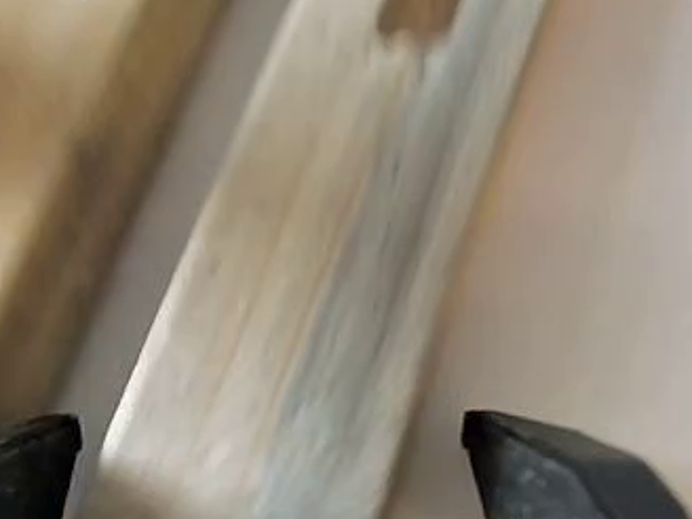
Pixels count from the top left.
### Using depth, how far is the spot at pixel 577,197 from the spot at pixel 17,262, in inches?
~3.6 in

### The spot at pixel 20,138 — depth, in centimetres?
Its depth is about 10.5 cm.

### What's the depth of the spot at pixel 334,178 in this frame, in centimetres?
The spot at pixel 334,178 sits about 10.4 cm away.

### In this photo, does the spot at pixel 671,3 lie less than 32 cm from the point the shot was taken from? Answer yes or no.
Yes.

